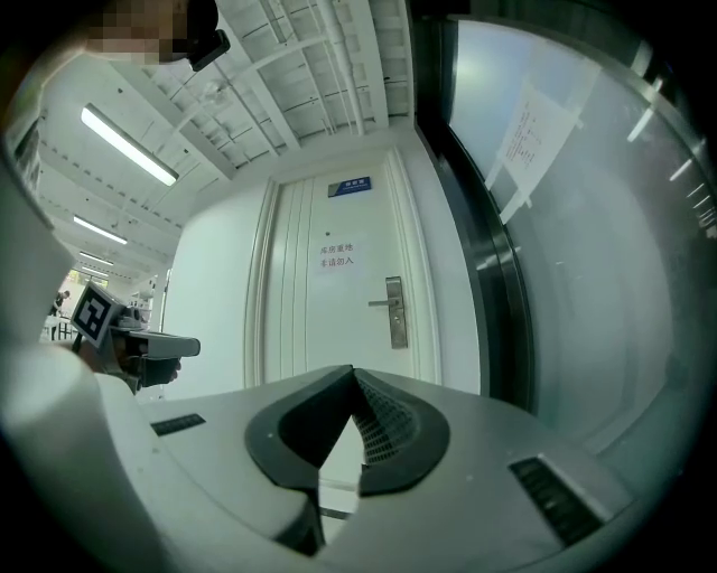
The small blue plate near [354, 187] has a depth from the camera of 102.1 centimetres.
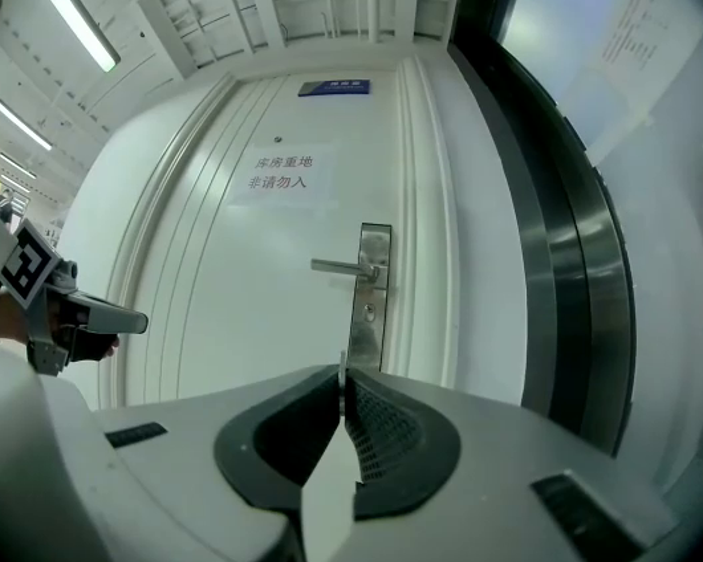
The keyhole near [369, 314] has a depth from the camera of 41.1 centimetres.
